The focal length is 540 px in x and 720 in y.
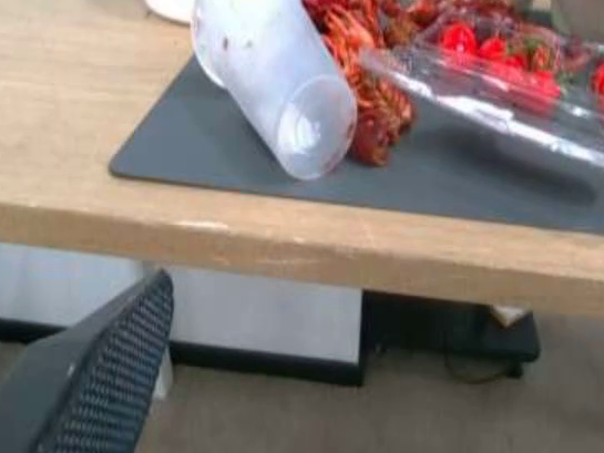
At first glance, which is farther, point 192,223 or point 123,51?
point 123,51

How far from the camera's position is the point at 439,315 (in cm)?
124.8

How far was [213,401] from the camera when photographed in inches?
46.12

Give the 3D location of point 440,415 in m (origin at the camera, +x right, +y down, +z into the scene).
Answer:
(0.303, 0.308, 1.141)

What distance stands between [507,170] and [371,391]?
0.891 meters

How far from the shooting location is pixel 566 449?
108.0 centimetres

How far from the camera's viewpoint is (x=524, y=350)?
1.171 metres

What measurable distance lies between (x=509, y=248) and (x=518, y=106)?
133 mm

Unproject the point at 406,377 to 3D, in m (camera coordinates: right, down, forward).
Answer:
(0.243, 0.260, 1.217)

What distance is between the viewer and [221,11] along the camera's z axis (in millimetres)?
363

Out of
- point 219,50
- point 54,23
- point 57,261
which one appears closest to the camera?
point 219,50

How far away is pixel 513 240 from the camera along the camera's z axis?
295 mm

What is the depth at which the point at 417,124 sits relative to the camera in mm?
394

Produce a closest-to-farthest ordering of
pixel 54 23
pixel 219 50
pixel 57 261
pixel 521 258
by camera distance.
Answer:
pixel 521 258
pixel 219 50
pixel 54 23
pixel 57 261

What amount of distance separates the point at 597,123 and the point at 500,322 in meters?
0.944

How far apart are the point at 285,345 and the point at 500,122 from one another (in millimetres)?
903

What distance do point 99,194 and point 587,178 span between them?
309 mm

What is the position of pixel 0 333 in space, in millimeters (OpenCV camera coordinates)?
(-684, 185, 1287)

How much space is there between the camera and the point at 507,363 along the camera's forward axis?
1.243m

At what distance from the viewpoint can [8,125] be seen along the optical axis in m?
0.394

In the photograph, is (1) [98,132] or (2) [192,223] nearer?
(2) [192,223]

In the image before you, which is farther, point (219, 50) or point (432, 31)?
point (432, 31)

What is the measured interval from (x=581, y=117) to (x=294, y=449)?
85.5 cm
